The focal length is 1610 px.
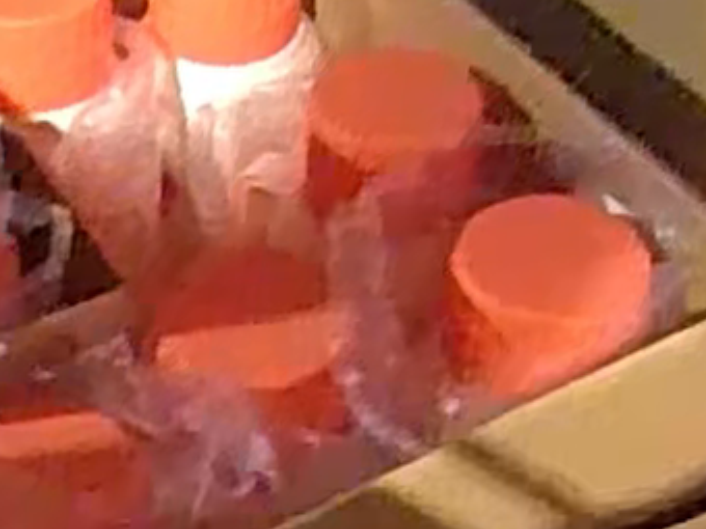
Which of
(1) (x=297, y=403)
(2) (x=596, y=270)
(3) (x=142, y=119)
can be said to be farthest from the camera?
(3) (x=142, y=119)

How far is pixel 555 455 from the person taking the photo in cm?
69.4

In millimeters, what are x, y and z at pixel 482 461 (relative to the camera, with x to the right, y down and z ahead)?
(52, 80, 673)

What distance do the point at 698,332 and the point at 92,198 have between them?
0.34 meters

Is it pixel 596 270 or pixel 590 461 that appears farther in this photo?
pixel 596 270

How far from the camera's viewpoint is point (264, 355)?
2.313ft

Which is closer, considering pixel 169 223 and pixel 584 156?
pixel 584 156

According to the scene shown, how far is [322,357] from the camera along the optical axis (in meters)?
0.70

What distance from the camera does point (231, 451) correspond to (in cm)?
65.6

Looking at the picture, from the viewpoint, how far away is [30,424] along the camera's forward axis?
2.279ft

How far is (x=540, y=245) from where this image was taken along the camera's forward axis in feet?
2.60

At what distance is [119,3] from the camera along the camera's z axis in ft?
3.15

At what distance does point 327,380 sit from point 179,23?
357 mm

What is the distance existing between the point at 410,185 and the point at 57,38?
0.858 feet

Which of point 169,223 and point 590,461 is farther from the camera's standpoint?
point 169,223

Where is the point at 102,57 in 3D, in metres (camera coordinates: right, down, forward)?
(-0.151, -0.126, 0.964)

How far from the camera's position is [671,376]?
709 mm

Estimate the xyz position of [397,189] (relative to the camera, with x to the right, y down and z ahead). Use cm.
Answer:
(2.1, -3.7, 80.5)

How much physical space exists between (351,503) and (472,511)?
0.173 feet

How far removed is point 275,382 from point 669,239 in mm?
218

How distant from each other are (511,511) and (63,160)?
1.103ft

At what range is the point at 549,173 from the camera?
806mm

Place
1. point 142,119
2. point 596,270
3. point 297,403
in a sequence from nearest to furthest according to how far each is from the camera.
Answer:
point 297,403, point 596,270, point 142,119
